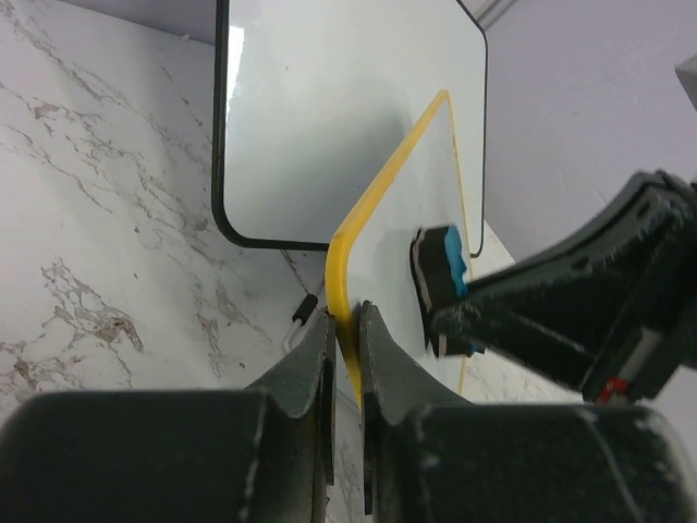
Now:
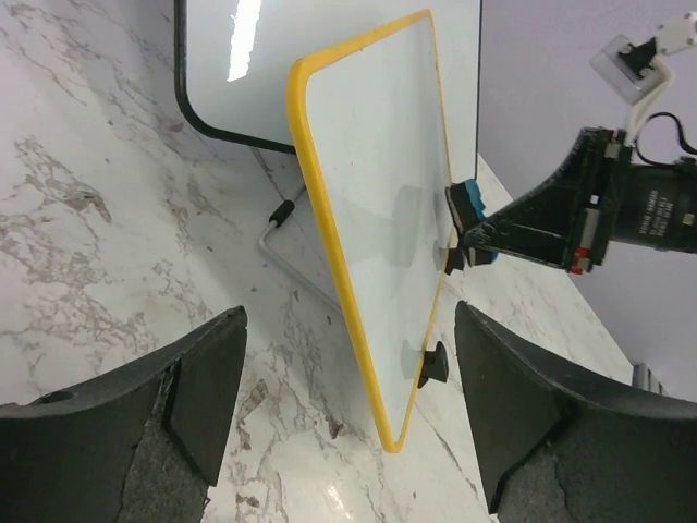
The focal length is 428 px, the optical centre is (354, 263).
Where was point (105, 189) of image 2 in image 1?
[134, 310]
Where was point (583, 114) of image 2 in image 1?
[578, 176]
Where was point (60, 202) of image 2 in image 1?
[90, 334]
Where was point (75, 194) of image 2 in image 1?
[105, 322]
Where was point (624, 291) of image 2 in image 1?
hidden
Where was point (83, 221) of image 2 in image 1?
[114, 355]
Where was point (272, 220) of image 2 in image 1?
[297, 319]
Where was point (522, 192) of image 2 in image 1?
[519, 247]
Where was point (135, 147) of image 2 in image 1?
[162, 255]
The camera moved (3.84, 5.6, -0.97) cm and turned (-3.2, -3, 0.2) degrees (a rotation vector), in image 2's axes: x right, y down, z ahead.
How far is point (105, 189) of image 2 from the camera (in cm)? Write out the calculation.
Match in image 1: (134, 310)
Lens distortion: small
With the camera's turn undone = (134, 310) rotated by (3.2, 3, -0.2) degrees = (163, 286)
Shift in y = 286 - 189 = 97 px
Pixels from centre = 286 - 263 = 23 px
Depth = (focal length × move down - pixels from centre × move ahead) / shift = (428 × 5.6 - 23 × (-0.97)) / 97 = (2396.8 - (-22.31)) / 97 = 2419.11 / 97 = 24.9 cm
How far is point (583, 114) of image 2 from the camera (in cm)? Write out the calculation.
Match in image 1: (578, 176)
Lens distortion: small
With the camera's turn undone = (578, 176) rotated by (3.2, 3, -0.2) degrees = (610, 147)
Shift in y = 147 - 114 = 33 px
Pixels from centre = 147 - 263 = -116 px
Depth = (focal length × move down - pixels from centre × move ahead) / shift = (428 × 5.6 - (-116) × (-0.97)) / 33 = (2396.8 - 112.52) / 33 = 2284.28 / 33 = 69.2 cm
